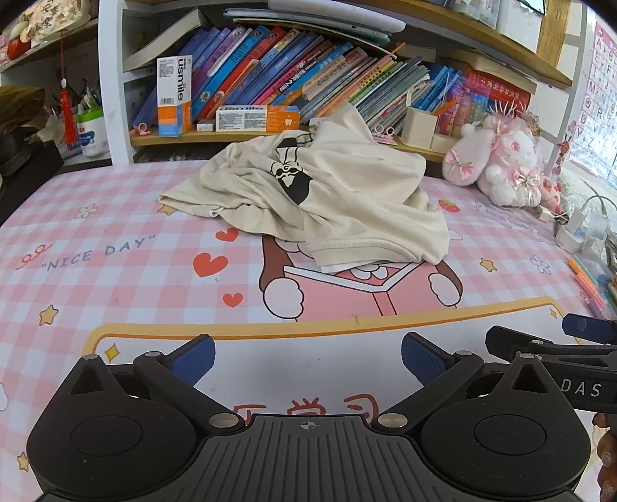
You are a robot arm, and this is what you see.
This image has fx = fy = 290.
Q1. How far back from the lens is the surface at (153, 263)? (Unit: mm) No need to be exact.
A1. About 248mm from the camera.

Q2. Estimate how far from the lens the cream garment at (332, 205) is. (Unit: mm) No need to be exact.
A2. The cream garment at (332, 205) sits about 269mm away.

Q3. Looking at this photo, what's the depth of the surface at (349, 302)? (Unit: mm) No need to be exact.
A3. 240mm.

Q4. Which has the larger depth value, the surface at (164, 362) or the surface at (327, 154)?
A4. That's the surface at (327, 154).

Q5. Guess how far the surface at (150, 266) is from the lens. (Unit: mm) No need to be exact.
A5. The depth is 244mm.

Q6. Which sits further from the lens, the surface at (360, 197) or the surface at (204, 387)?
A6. That would be the surface at (360, 197).

